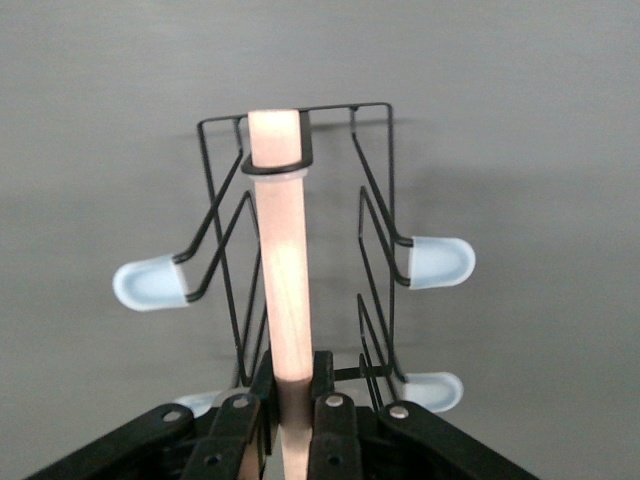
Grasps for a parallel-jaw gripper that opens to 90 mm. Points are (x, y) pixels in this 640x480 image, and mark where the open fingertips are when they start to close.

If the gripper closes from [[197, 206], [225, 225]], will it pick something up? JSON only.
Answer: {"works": true}

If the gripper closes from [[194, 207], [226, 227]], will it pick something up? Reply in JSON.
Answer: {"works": true}

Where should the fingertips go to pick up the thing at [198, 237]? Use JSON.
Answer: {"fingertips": [[199, 205], [226, 220]]}

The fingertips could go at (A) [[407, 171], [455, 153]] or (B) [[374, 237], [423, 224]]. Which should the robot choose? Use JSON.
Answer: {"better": "B", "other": "misses"}

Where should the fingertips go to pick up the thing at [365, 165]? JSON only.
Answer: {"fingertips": [[365, 208], [394, 196]]}

